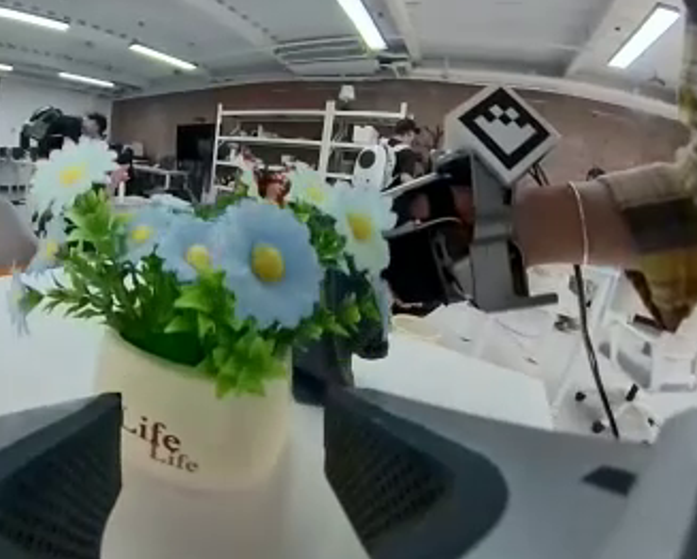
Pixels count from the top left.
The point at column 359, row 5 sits 2.31 m from the camera.
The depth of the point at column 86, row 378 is 0.19 m.
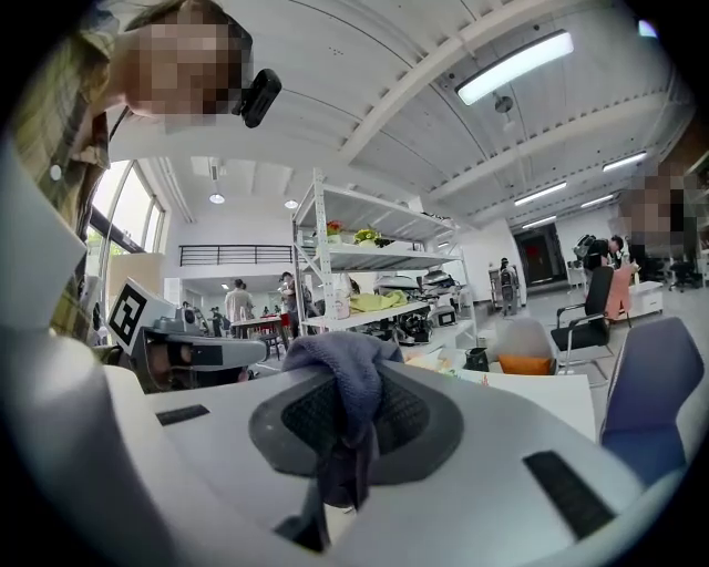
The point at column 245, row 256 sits 5.72 m from the camera.
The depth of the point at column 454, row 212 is 3.67 m.
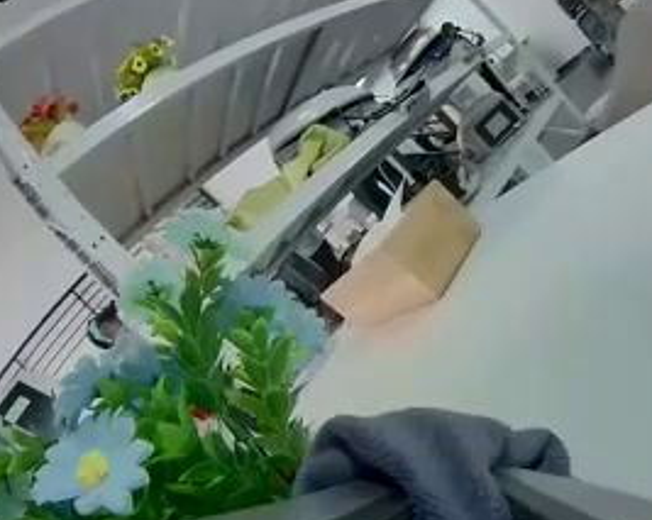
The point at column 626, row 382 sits 0.11 m from the camera.
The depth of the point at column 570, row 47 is 4.02 m.
